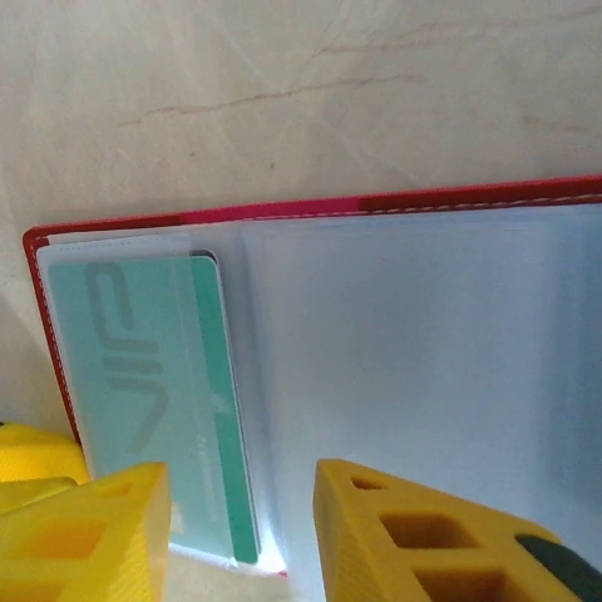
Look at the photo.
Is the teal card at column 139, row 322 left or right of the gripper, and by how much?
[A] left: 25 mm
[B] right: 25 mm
A
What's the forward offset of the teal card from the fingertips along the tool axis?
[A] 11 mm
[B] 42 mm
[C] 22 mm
B
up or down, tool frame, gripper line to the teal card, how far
Up: 12 mm
